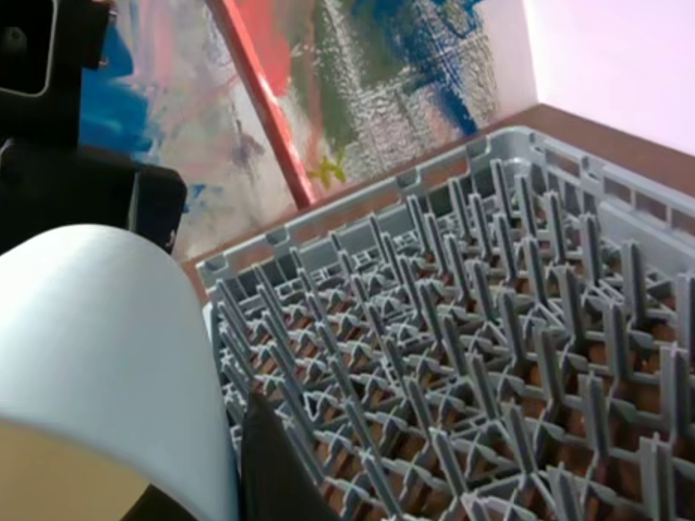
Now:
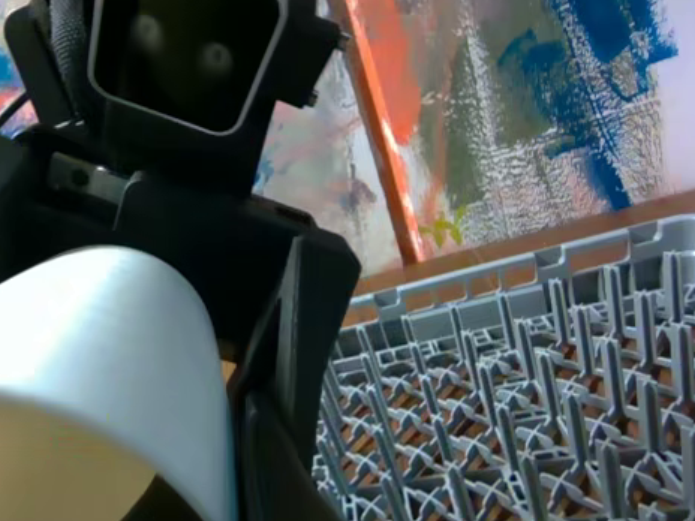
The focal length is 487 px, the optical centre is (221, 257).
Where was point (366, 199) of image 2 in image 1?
[255, 152]
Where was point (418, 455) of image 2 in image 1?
[314, 364]
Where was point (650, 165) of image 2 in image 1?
[488, 93]
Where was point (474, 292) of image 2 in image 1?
[351, 219]
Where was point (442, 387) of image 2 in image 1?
[333, 305]
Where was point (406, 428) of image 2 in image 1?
[305, 345]
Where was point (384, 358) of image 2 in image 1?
[283, 291]
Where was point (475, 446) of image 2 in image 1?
[359, 347]
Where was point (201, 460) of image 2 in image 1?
on the gripper
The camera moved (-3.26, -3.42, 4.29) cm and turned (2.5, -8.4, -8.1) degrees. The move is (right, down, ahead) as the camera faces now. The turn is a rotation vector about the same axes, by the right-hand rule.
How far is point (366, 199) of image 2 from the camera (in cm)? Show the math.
Same point in image 1: (255, 152)
Lens distortion: small
Without the rotation = (255, 152) rotated by (-2.5, 8.4, 8.1) degrees = (341, 183)
Parallax in x = 341 - 366 = -25 px
Pixels from centre = 341 - 221 = 120 px
Depth = (focal length * move right - pixels from centre * move ahead) / parallax = (487 * (-3.26) - 120 * 4.29) / (-25) = (-1587.62 - 514.8) / (-25) = -2102.42 / (-25) = 84.1 cm
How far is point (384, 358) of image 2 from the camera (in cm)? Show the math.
Same point in image 1: (283, 291)
Lens distortion: small
Without the rotation = (283, 291) rotated by (-2.5, 8.4, 8.1) degrees = (350, 328)
Parallax in x = 350 - 384 = -34 px
Pixels from centre = 350 - 221 = 129 px
Depth = (focal length * move right - pixels from centre * move ahead) / parallax = (487 * (-3.26) - 129 * 4.29) / (-34) = (-1587.62 - 553.41) / (-34) = -2141.03 / (-34) = 63.0 cm
